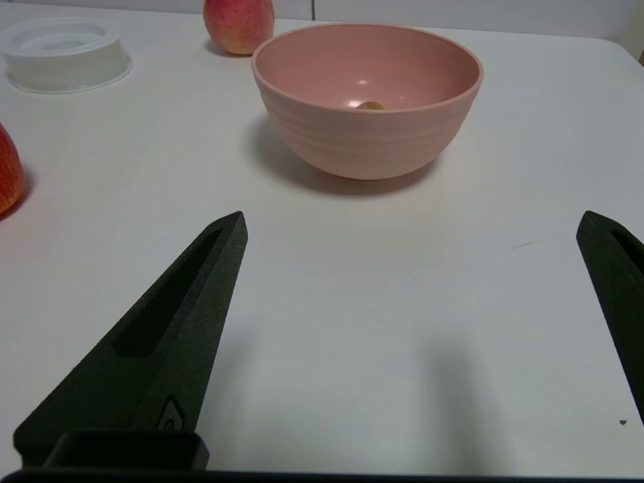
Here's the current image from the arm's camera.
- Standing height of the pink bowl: 8 centimetres
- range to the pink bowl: 36 centimetres
